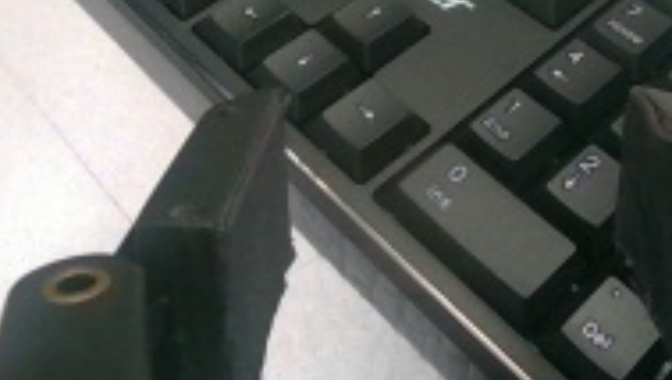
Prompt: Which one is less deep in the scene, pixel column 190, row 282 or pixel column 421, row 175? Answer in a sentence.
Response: In the depth comparison of pixel column 190, row 282 and pixel column 421, row 175, the closer one is pixel column 190, row 282.

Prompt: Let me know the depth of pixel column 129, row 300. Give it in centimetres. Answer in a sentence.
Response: From the viewpoint of this photo, pixel column 129, row 300 is 6.8 cm away.

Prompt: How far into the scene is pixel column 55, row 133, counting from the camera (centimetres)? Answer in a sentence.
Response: Pixel column 55, row 133 is at a depth of 17.7 cm.

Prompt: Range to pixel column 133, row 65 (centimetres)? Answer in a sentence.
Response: As far as I can tell, pixel column 133, row 65 is 18.7 cm from the camera.

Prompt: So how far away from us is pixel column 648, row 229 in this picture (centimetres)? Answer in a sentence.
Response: Along the camera's viewing axis, pixel column 648, row 229 is 9.0 cm out.

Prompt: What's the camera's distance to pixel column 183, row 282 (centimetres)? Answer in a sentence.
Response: Pixel column 183, row 282 lies at roughly 7.5 cm from the camera.

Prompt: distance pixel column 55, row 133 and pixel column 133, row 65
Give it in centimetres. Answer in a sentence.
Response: The vector from pixel column 55, row 133 to pixel column 133, row 65 has a length of 2.4 cm.

